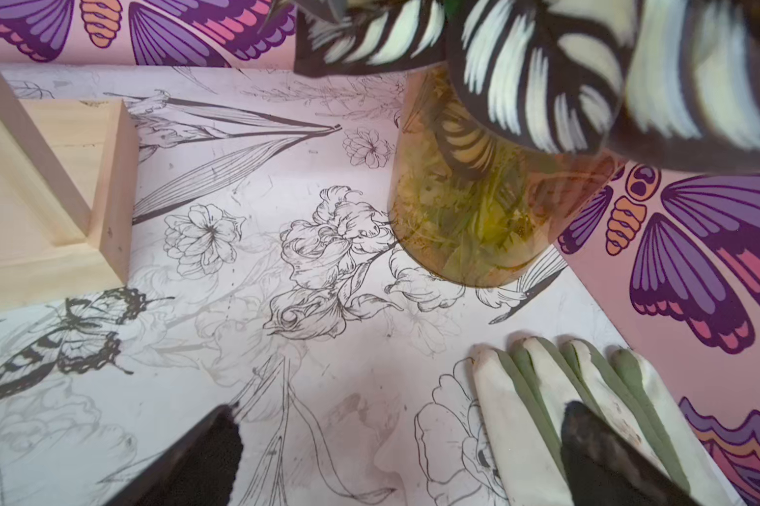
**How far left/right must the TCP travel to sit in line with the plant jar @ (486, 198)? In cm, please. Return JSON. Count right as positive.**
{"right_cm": 5.5}

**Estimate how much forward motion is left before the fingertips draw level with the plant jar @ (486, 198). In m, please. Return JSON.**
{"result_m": 0.136}

